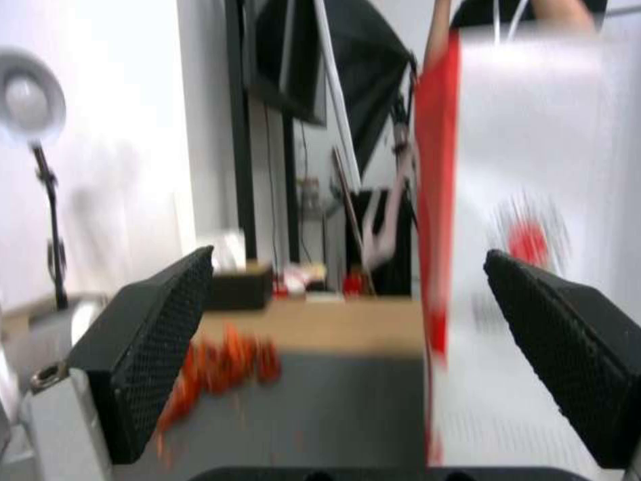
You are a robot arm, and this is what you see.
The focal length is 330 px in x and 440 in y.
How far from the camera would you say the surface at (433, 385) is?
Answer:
22.4 cm.
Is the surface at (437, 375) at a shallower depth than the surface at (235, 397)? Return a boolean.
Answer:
True
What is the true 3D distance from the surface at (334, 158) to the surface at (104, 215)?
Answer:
204.5 cm.
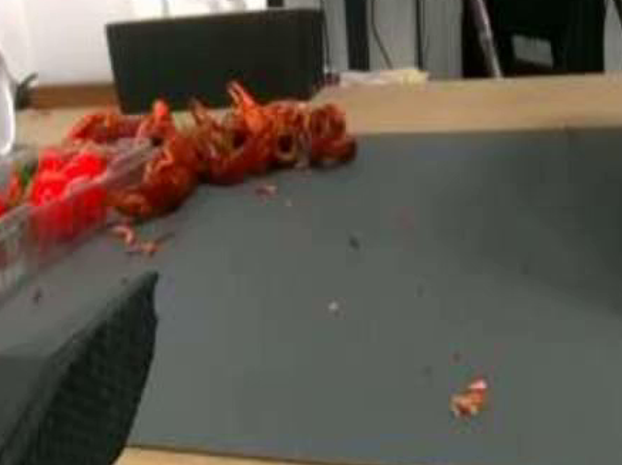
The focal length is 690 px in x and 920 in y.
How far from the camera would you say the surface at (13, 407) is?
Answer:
8.6 cm.
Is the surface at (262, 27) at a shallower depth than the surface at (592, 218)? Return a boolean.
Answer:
False
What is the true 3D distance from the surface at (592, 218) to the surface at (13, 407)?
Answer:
34.0 cm.
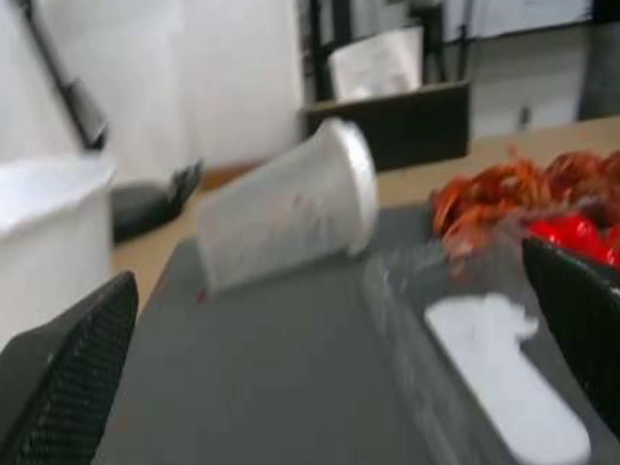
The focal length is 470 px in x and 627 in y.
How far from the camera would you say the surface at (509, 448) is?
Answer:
21.6 cm.
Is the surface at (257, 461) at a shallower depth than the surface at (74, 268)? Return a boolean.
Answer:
True
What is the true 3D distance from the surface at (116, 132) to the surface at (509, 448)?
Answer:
65.2 cm.
